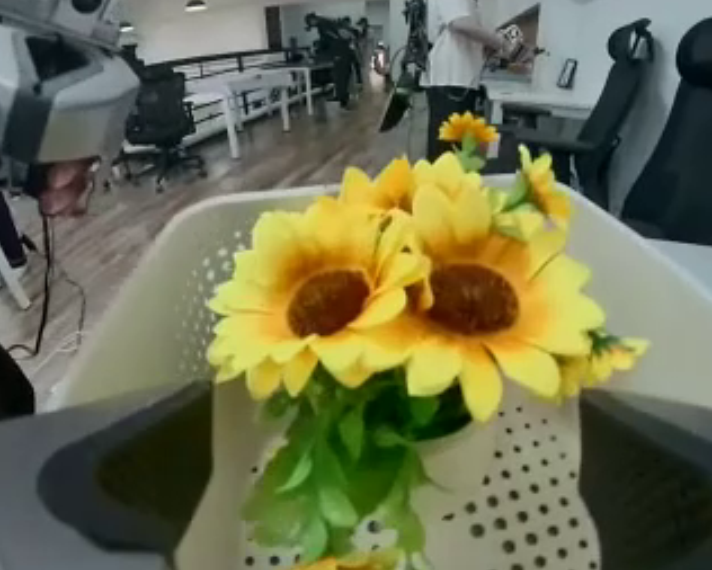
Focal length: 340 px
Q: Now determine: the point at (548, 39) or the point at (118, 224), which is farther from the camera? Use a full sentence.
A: In terms of distance to the camera, between the point at (548, 39) and the point at (118, 224) the larger belongs to the point at (118, 224).
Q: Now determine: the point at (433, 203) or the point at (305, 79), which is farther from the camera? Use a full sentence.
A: In terms of distance to the camera, between the point at (433, 203) and the point at (305, 79) the larger belongs to the point at (305, 79).
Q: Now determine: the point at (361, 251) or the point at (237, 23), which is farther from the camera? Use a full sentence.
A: In terms of distance to the camera, between the point at (361, 251) and the point at (237, 23) the larger belongs to the point at (237, 23).
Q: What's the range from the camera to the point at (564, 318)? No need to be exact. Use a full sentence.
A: Judging by eye, the point at (564, 318) is 10 cm from the camera.
